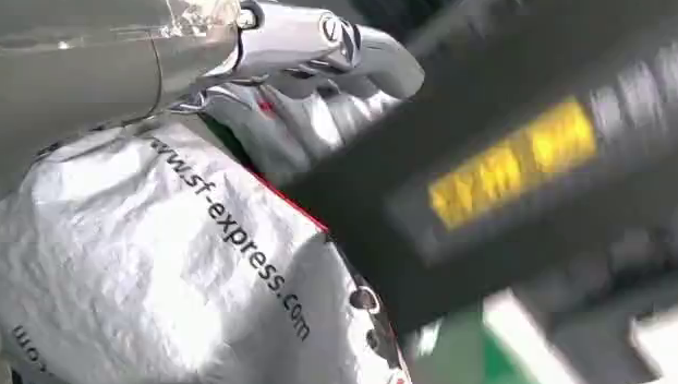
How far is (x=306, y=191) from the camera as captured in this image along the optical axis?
0.31 m

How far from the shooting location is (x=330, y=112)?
0.40m

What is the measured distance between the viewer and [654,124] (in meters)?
0.24

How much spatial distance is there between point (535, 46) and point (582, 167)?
7.0cm

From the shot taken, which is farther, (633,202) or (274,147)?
(274,147)

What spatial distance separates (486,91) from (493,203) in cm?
6.6

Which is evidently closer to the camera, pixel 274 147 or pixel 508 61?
pixel 508 61

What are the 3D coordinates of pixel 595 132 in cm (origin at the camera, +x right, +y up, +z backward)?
(13.2, 3.1, -25.0)

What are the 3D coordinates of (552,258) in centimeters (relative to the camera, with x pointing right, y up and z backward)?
(12.7, -4.0, -28.5)

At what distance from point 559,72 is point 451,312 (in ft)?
0.54

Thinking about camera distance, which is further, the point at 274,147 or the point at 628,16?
the point at 274,147

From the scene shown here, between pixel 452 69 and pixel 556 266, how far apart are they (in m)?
0.14

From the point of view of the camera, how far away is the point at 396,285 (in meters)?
0.32

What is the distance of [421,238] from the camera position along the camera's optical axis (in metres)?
0.30

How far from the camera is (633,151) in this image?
249 millimetres

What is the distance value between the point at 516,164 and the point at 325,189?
0.12 metres

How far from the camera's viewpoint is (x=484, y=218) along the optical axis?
0.935ft

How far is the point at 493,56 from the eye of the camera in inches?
9.73

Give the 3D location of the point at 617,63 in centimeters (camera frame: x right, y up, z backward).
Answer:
(13.4, 6.2, -23.5)

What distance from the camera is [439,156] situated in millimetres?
276

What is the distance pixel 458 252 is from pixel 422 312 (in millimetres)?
55
